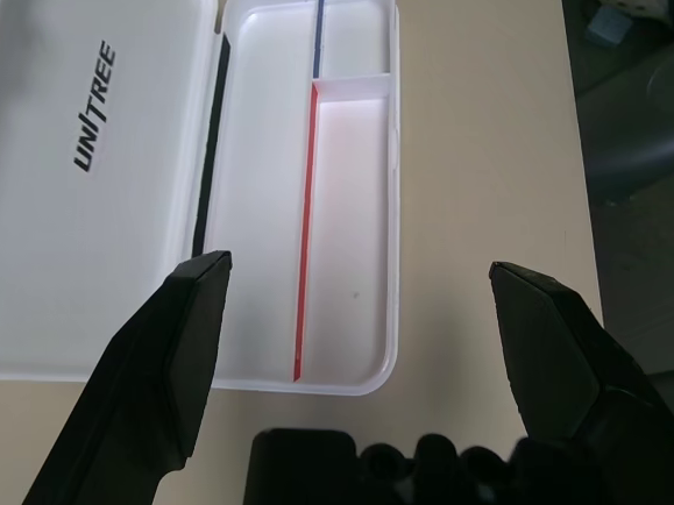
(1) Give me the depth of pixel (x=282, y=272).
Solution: 193 mm.
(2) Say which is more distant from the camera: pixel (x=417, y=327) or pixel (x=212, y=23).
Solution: Pixel (x=212, y=23).
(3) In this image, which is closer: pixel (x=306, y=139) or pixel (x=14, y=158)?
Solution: Pixel (x=14, y=158).
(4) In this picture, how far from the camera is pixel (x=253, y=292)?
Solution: 192 mm.
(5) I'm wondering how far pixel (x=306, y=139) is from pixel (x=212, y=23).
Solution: 81 mm.
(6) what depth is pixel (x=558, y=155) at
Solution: 190 mm.
